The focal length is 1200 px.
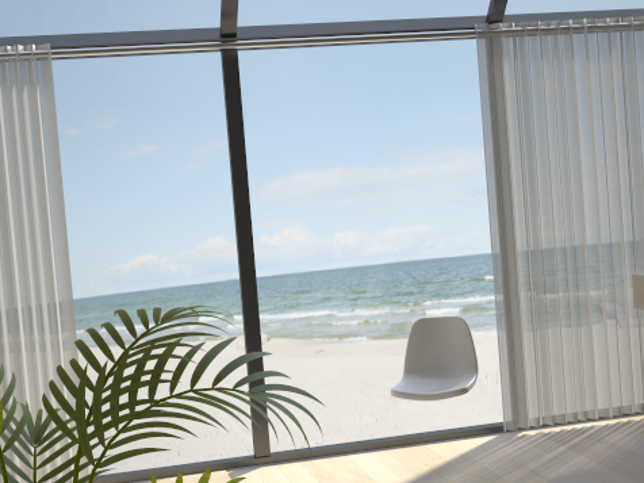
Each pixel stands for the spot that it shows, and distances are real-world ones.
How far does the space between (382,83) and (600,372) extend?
411 inches

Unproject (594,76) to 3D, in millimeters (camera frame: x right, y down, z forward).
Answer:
(1407, -852, 6131)

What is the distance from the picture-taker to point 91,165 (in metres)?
15.8

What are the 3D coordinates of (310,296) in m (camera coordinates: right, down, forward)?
(-0.15, 0.76, 16.36)

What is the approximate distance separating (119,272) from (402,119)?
14.1 ft

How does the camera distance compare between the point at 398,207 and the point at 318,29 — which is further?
the point at 398,207

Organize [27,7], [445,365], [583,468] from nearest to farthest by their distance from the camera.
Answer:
[583,468] → [445,365] → [27,7]

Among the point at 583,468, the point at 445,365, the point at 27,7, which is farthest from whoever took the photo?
the point at 27,7

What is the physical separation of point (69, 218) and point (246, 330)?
10257 mm

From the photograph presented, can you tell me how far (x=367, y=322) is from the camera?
1642cm

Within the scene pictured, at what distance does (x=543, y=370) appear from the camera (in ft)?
20.2

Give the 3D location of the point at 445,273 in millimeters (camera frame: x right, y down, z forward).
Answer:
(1702, 446, 16390)

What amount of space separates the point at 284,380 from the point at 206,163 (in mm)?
3143

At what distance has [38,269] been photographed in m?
5.56

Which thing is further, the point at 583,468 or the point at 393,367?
the point at 393,367

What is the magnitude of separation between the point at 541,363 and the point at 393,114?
409 inches

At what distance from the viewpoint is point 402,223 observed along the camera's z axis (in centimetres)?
1635

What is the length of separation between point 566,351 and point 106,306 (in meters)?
10.6

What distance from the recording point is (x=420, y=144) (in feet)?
53.5

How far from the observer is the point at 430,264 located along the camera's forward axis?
645 inches

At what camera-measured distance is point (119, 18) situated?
51.9ft

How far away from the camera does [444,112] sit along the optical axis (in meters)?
16.3

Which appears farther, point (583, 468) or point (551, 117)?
point (551, 117)
